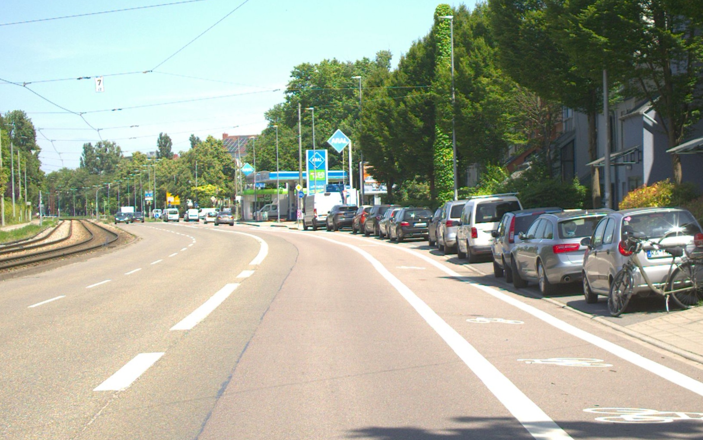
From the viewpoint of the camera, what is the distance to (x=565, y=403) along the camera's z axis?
11694 mm

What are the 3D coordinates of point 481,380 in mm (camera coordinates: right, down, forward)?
(1154, 1416, 13150)

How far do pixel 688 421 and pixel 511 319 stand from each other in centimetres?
993

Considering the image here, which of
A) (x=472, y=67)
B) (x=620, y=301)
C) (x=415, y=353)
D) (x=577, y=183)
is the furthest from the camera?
(x=472, y=67)

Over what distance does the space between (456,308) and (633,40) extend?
17.6 meters

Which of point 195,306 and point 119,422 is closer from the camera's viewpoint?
point 119,422

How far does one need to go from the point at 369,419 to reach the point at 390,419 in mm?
160

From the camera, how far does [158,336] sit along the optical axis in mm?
17145

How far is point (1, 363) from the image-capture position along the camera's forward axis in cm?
1476

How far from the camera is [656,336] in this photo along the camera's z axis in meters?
18.4

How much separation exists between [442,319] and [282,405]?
9.34m

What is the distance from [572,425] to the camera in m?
10.5

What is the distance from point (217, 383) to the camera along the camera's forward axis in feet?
41.4

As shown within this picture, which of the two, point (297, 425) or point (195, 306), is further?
point (195, 306)

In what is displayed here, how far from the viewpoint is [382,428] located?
10.2 m

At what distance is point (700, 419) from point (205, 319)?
9.35m

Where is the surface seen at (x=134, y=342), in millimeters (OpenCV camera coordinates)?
(-2421, 1355, 16517)

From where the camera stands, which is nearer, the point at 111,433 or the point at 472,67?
the point at 111,433

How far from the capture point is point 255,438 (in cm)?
963

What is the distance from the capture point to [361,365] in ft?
46.3

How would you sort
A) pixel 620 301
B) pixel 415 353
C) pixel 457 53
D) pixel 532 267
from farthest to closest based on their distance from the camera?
pixel 457 53
pixel 532 267
pixel 620 301
pixel 415 353

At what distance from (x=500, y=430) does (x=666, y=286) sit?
11624 millimetres

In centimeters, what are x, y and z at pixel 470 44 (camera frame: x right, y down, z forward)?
(634, -926, 7881)
